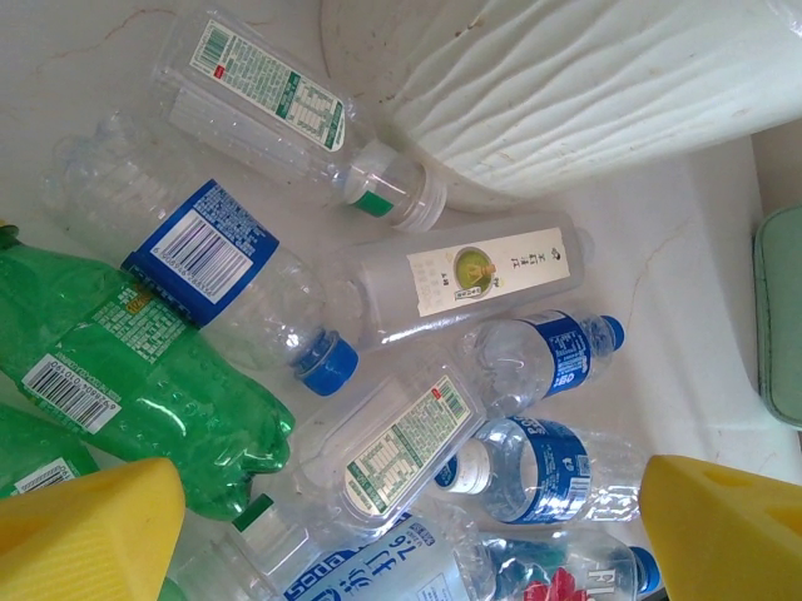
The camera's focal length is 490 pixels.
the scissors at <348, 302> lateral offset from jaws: Not in frame
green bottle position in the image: <125, 363>
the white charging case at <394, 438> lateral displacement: Not in frame
